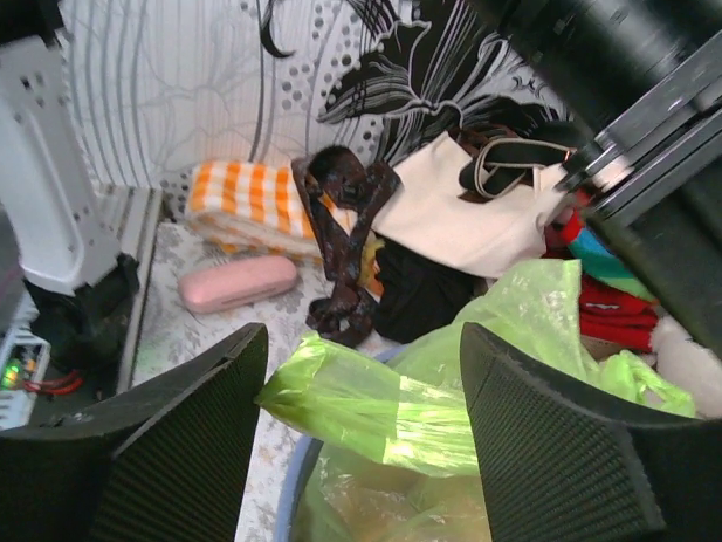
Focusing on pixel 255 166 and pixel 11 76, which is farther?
pixel 255 166

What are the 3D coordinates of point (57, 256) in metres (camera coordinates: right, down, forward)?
(-0.253, -0.012, 0.376)

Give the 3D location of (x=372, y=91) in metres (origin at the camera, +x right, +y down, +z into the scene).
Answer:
(0.018, -0.282, 0.715)

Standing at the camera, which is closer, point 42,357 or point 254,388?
point 254,388

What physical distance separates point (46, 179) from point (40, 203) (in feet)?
0.070

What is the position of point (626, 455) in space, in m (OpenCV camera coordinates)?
(0.032, 0.022, 0.053)

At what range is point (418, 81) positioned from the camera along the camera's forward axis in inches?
28.18

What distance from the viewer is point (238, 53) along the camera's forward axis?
0.637 meters

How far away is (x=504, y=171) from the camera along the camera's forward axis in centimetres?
70.2

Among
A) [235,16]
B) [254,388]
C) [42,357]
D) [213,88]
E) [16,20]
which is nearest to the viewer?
[254,388]

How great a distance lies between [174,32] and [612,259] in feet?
2.193

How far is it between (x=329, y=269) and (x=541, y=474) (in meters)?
0.590

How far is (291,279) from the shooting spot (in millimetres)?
660

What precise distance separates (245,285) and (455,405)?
51.6 cm

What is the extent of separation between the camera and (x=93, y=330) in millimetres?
428

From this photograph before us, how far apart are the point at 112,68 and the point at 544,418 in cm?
72.5

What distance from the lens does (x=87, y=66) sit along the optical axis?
61.3cm

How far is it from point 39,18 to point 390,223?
50.1 cm

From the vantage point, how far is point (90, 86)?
0.632 metres

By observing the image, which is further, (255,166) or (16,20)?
(255,166)

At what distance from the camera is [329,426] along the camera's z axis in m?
0.132

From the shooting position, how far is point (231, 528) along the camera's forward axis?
0.107 m

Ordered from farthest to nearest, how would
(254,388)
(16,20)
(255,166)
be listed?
1. (255,166)
2. (16,20)
3. (254,388)
